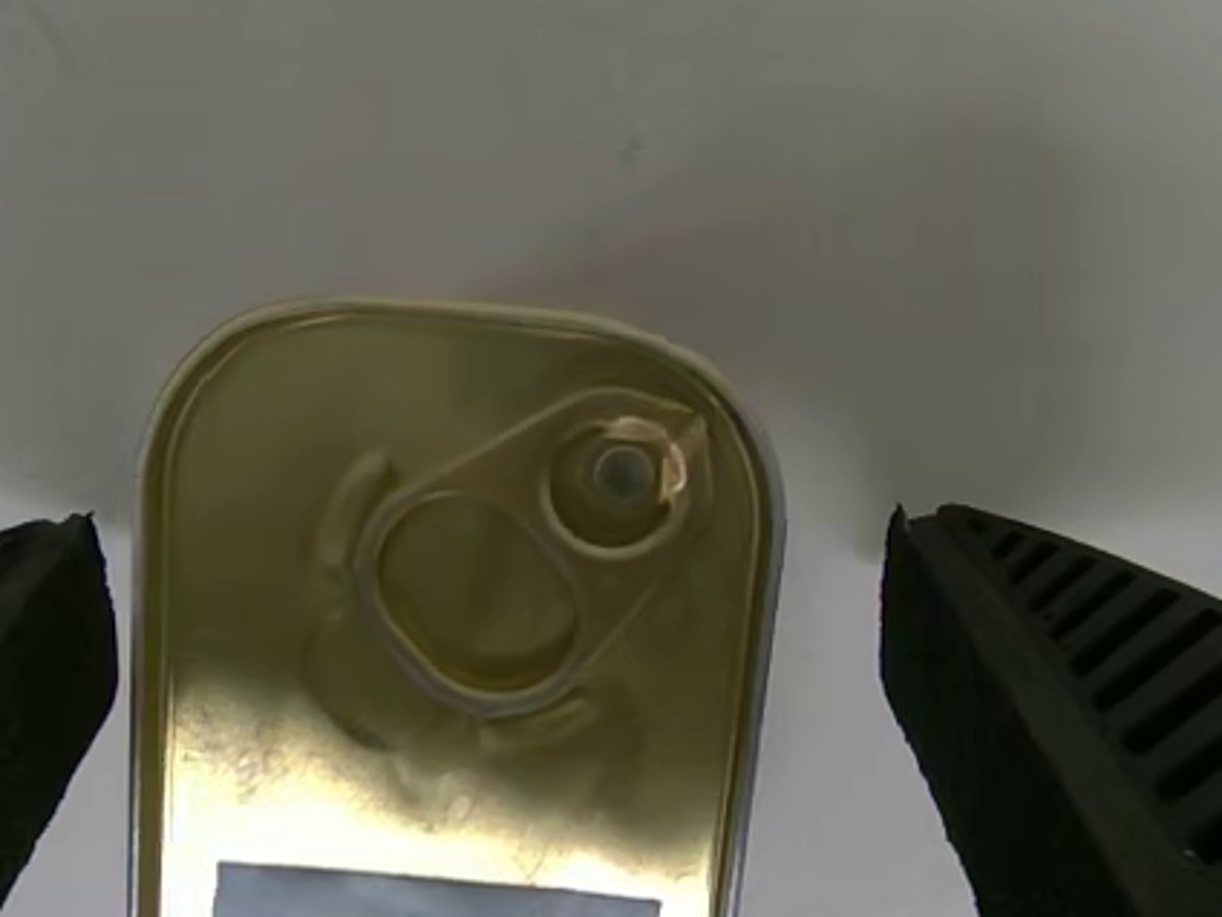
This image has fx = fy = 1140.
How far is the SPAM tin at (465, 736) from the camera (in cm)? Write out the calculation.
Actual size ≈ 5.9 cm
Endpoints: (133, 731), (755, 741)
Size in pixels = sqrt((755 - 133)^2 + (741 - 731)^2) = 622 px
Depth = focal length * actual size / size in pixels = 1140 * 5.9 / 622 = 10.8 cm
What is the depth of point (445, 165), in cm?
14.1
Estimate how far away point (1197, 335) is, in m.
0.140
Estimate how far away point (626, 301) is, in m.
0.143
